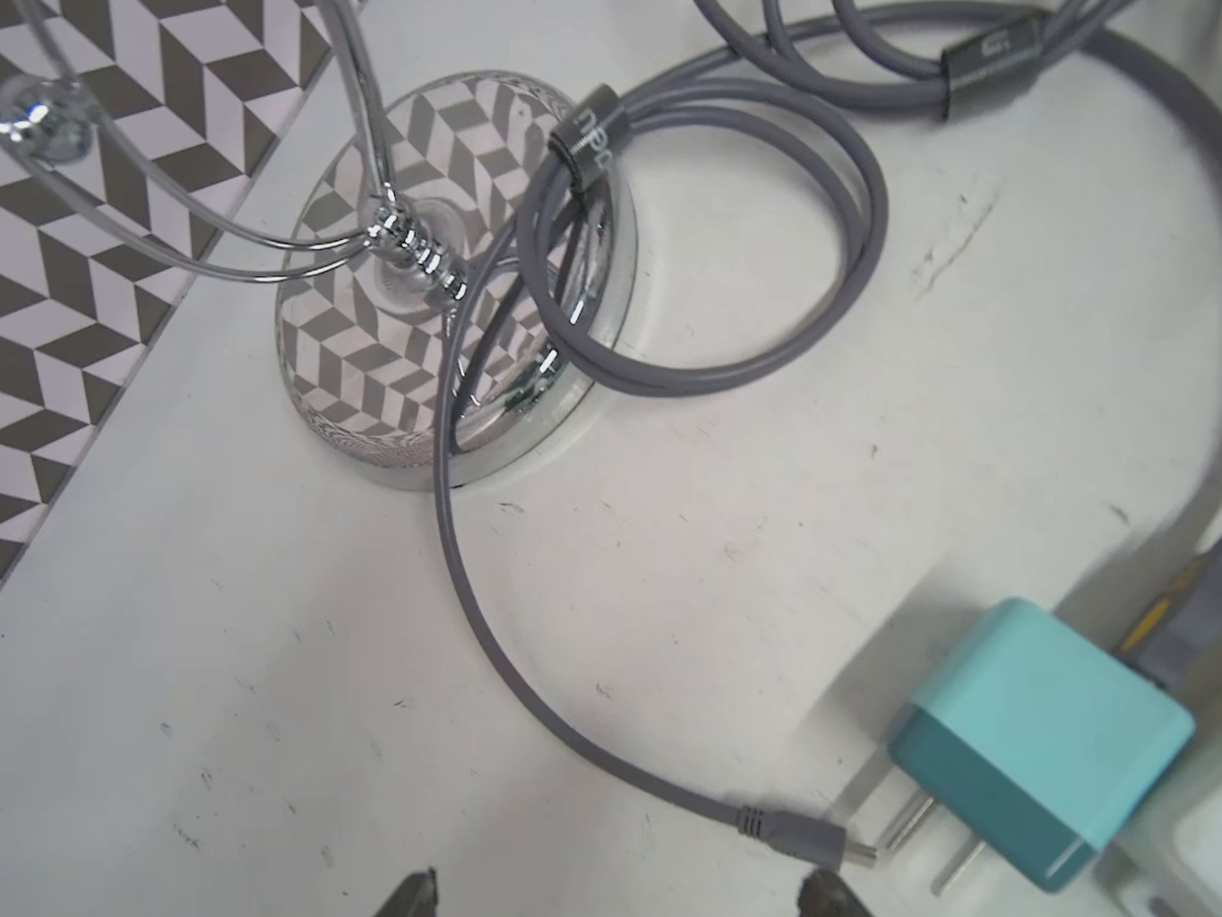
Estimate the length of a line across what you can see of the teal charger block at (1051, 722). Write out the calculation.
Real span: about 4.5 cm
Edges: (966, 824), (1108, 654)
Apparent span = sqrt((1108 - 966)^2 + (824 - 654)^2) = 222 px
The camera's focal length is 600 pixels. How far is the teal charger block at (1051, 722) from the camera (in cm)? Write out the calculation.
Distance from the camera = focal length * real span / apparent span = 600 * 4.5 / 222 = 12.2 cm
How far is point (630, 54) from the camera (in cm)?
23.0
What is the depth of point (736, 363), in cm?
18.6
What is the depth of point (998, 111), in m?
0.177
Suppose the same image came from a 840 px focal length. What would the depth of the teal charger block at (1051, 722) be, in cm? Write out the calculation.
Distance from the camera = focal length * real span / apparent span = 840 * 4.5 / 222 = 17.0 cm
